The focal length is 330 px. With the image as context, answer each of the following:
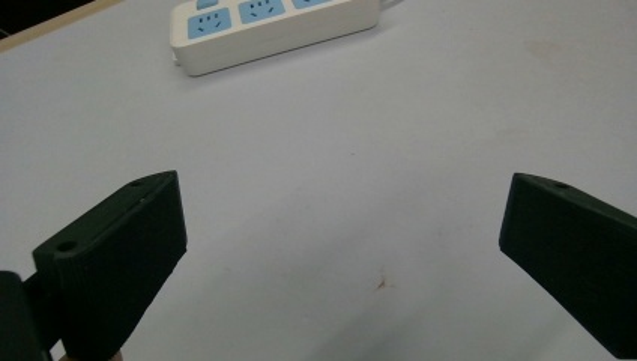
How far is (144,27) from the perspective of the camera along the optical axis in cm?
32.4

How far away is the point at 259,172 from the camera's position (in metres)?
0.20

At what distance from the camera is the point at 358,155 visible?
0.19 m

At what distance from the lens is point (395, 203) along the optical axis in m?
0.17

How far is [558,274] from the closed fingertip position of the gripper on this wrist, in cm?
6.2

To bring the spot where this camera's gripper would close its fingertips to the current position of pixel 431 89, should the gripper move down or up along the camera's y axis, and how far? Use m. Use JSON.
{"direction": "up", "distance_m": 0.063}

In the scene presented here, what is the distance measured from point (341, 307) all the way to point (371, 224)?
1.73 inches

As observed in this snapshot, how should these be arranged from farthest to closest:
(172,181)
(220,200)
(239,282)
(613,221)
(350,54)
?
1. (350,54)
2. (220,200)
3. (239,282)
4. (172,181)
5. (613,221)

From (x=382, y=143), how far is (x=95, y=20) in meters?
0.35

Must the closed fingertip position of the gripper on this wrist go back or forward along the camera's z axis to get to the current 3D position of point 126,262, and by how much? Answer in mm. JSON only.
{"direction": "back", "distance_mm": 44}

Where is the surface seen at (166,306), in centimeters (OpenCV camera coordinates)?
(-7.6, 6.2, 16.0)

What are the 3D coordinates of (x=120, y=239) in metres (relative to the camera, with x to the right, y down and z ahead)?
(-0.040, 0.012, 0.066)

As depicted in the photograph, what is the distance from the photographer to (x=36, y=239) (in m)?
0.19

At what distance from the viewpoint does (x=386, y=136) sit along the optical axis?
0.20 metres

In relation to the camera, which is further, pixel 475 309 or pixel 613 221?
pixel 475 309

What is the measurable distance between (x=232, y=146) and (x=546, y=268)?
0.18 meters

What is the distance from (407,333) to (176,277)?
116mm

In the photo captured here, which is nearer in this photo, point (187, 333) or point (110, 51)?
point (187, 333)

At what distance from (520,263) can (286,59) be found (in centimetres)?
22.3

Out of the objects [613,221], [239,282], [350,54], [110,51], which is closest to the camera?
[613,221]

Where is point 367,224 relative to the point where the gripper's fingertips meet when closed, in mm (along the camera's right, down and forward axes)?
(15, 21, 58)

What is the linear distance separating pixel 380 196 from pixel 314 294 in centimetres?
6.2

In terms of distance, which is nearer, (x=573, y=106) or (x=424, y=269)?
(x=424, y=269)

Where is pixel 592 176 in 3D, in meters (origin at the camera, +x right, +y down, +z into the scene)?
(0.141, -0.002, 0.167)

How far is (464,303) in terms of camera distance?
0.466ft

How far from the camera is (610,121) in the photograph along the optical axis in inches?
7.26

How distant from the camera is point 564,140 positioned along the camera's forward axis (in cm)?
18.1
